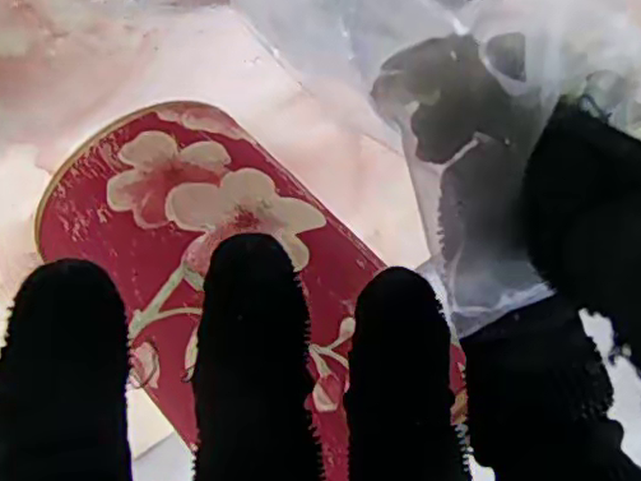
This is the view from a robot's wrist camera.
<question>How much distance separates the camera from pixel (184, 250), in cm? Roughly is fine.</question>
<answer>Pixel (184, 250) is at a depth of 25 cm.</answer>
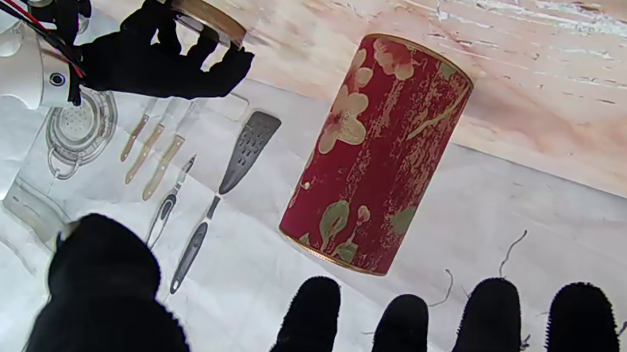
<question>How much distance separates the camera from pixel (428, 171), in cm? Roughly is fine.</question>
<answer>Pixel (428, 171) is at a depth of 34 cm.</answer>
